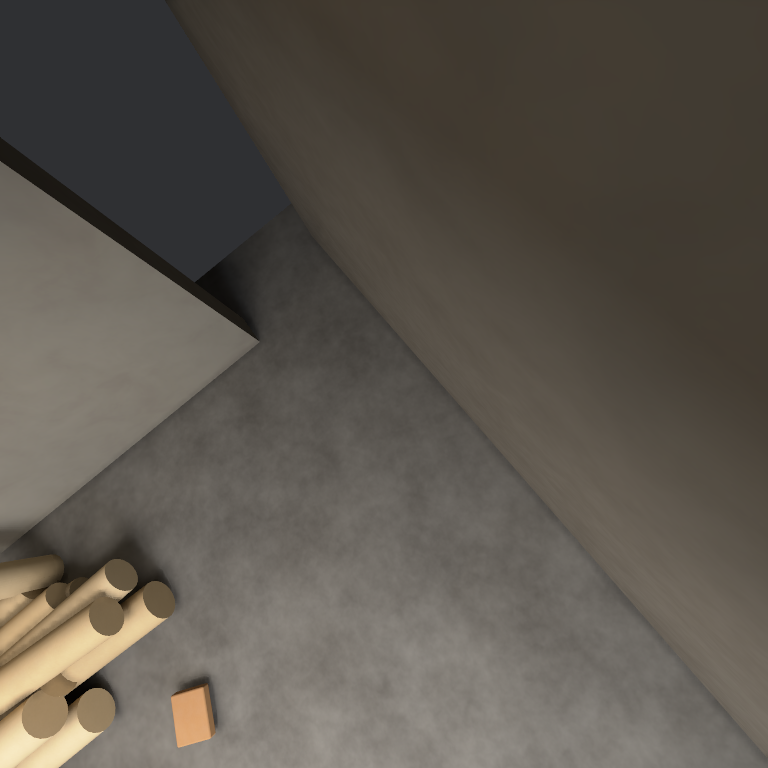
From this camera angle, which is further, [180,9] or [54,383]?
[54,383]

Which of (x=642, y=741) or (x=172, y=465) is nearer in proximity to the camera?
(x=642, y=741)

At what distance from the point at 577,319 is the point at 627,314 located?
9.2 centimetres

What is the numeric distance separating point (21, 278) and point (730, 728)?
10.135ft

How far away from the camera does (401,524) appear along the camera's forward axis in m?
2.059

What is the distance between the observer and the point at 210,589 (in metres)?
2.169

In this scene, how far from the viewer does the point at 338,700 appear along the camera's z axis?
192.6cm

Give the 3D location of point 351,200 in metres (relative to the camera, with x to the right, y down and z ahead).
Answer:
(-0.083, -0.471, 1.059)

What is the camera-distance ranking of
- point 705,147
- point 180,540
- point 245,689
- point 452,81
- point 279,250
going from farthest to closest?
point 279,250 > point 180,540 > point 245,689 > point 452,81 > point 705,147

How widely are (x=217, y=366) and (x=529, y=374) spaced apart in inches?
79.47

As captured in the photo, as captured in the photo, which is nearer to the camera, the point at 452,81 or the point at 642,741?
the point at 452,81

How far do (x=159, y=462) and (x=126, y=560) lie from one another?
551mm

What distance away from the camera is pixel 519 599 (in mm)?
1880

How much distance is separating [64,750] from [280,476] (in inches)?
61.14

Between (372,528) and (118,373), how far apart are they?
1.433 m

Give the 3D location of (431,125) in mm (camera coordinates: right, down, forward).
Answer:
(55, -300, 479)

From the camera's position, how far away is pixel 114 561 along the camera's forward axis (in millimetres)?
2050

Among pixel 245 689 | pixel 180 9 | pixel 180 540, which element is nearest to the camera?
pixel 180 9

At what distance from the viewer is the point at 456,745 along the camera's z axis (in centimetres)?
179.4

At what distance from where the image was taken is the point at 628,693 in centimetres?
172.0

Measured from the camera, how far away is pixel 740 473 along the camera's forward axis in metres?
0.436

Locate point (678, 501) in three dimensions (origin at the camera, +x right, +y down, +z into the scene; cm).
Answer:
(44.4, 17.7, 62.3)

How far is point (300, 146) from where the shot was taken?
1.126 meters
